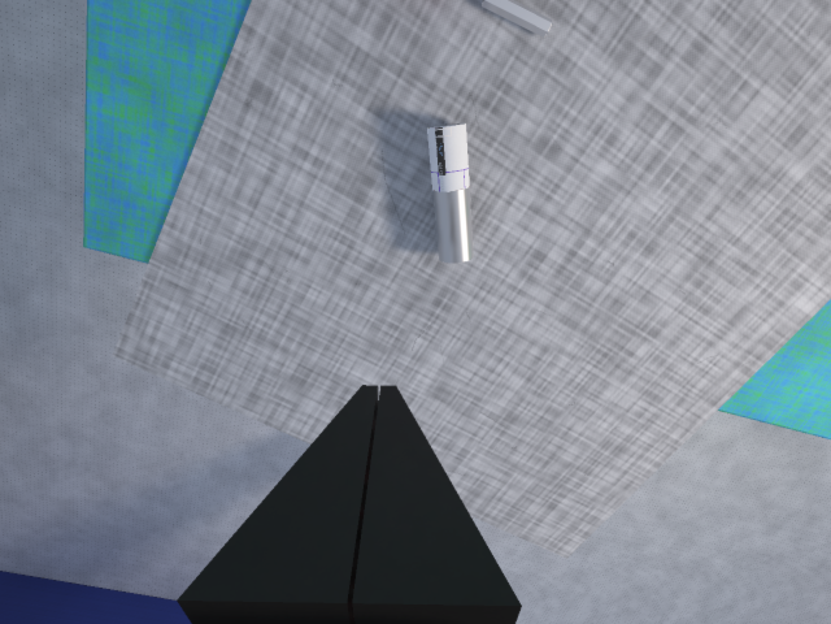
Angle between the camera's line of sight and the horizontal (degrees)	66
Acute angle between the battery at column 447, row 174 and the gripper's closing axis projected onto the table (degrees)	83
